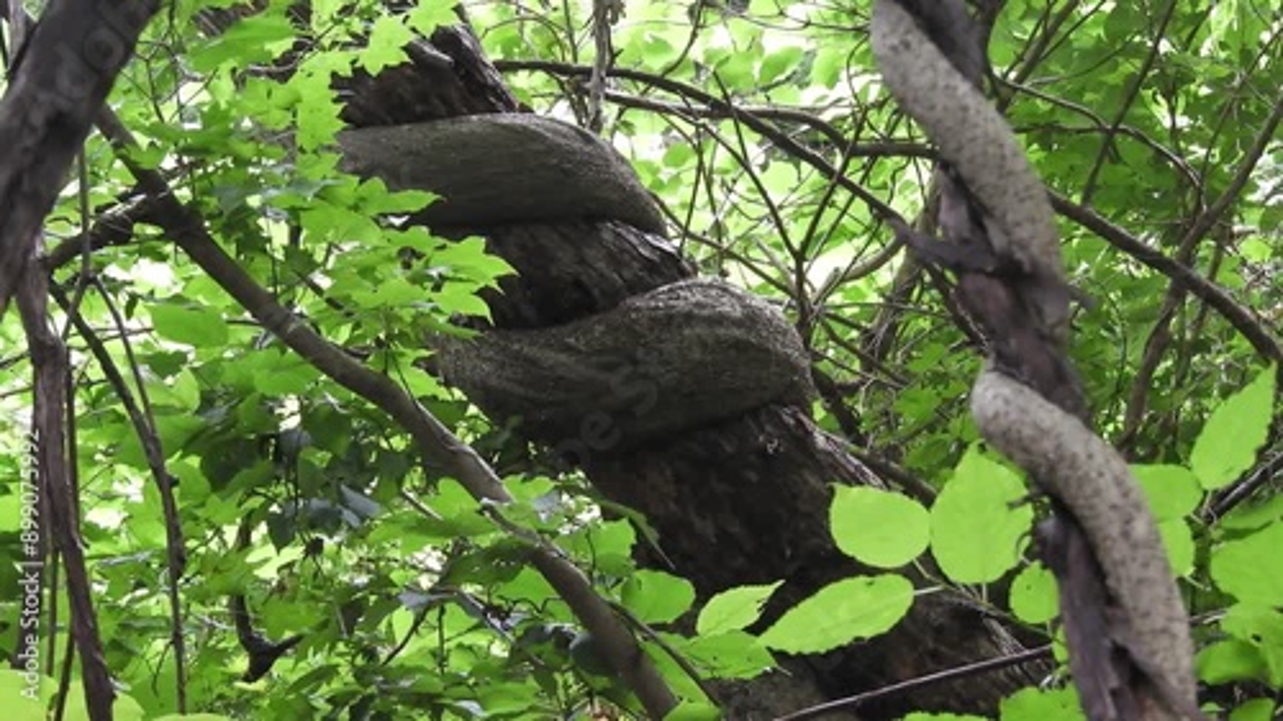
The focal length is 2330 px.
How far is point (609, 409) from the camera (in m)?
2.835
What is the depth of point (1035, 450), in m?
1.266
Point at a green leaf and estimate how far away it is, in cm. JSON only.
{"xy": [842, 614], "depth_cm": 166.0}
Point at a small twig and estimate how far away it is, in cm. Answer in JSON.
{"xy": [919, 683], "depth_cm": 175.3}
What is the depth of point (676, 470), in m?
2.887
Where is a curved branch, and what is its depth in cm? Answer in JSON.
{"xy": [401, 414], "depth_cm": 241.1}
